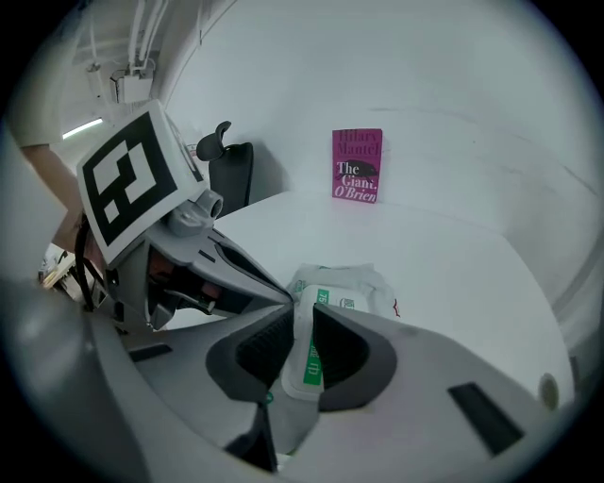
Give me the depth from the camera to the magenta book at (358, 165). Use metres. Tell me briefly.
I'd say 0.431 m.

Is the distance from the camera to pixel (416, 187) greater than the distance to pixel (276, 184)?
no

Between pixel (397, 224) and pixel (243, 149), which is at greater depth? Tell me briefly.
My answer is pixel (243, 149).

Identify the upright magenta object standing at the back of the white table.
It is a book.

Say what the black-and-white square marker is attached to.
A white block on the grey gripper device

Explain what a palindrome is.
A palindrome is a word or phrase that reads the same forwards and backwards, such as "level".

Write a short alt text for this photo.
Gripper reaching over a white table

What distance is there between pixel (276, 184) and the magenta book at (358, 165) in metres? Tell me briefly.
The distance is about 0.425 m.

